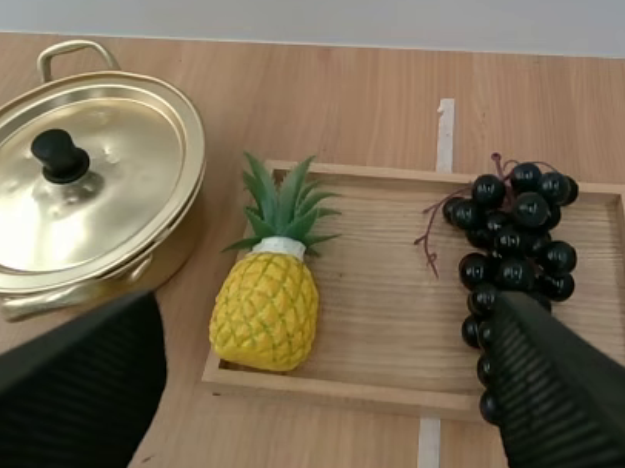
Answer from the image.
Prompt: If I poke the black knob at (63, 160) on its left side, will it slide toward the centre of the photo?
Options: yes | no
Response: yes

Prompt: Suppose the photo fades out column by column, beginning on the right. Is the black knob gone before the middle of the picture?
Options: yes | no
Response: no

Prompt: With only a small cloth at hand, which would be harder to cover completely, the gold pot at (63, 207) or the black knob?
Options: the gold pot | the black knob
Response: the gold pot

Prompt: If both sat the same distance from one lamp, which of the black knob or the gold pot at (63, 207) would cast the larger shadow?
Options: the gold pot | the black knob
Response: the gold pot

